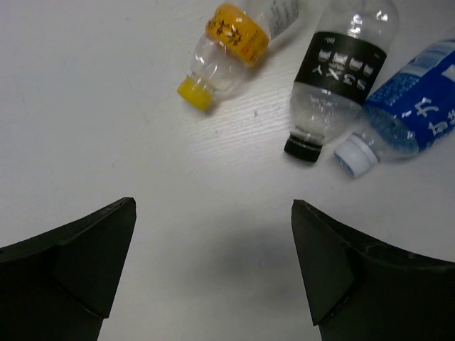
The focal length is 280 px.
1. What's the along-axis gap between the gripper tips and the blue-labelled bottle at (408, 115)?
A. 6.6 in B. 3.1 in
B
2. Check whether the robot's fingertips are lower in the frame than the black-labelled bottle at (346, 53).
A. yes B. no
A
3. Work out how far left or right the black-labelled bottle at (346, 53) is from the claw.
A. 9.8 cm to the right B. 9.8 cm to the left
A
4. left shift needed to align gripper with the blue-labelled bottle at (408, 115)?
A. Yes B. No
B
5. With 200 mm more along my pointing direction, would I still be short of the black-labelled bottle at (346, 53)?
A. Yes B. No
B
